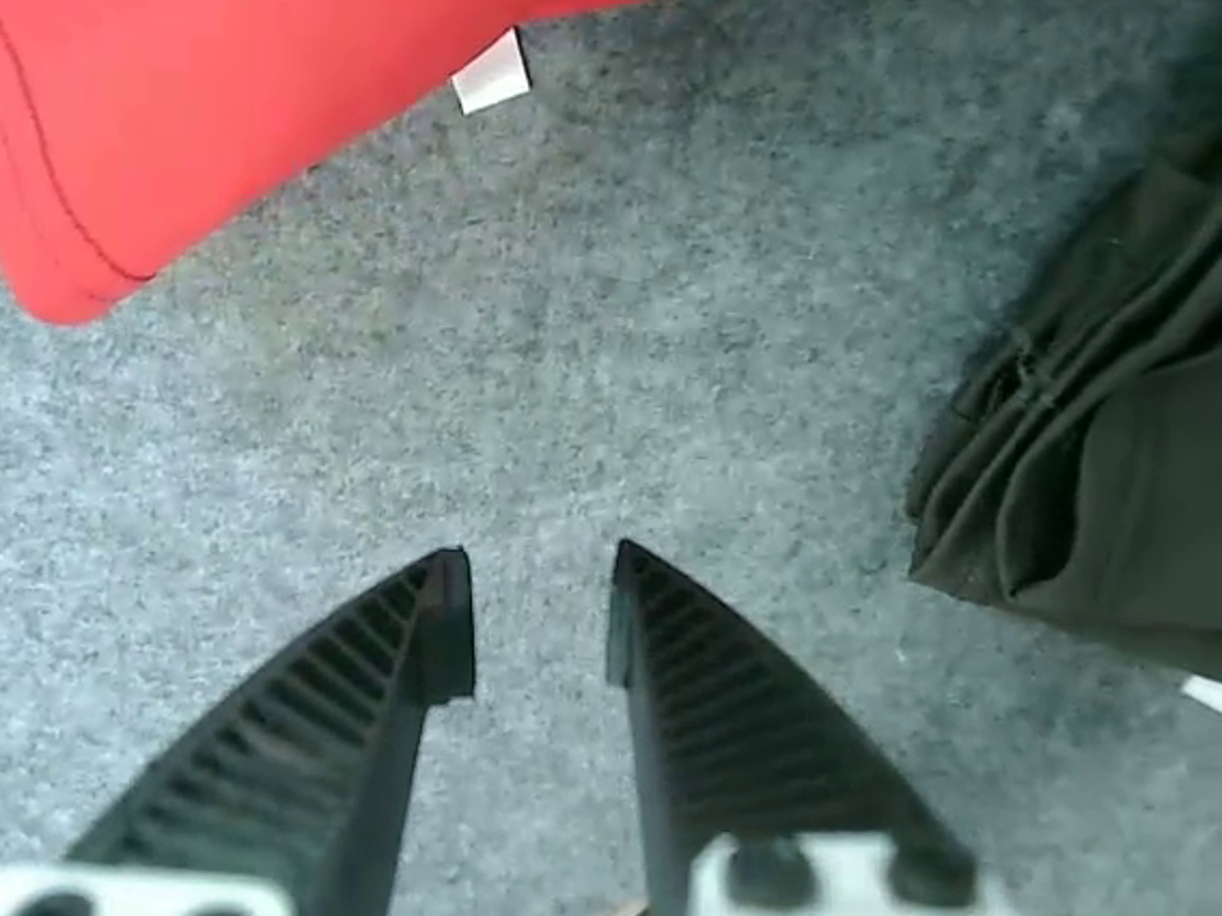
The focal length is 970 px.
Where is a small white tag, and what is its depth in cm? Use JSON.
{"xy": [496, 78], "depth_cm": 19.0}
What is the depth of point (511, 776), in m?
0.25
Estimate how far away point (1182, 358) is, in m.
0.18
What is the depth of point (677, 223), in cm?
20.2
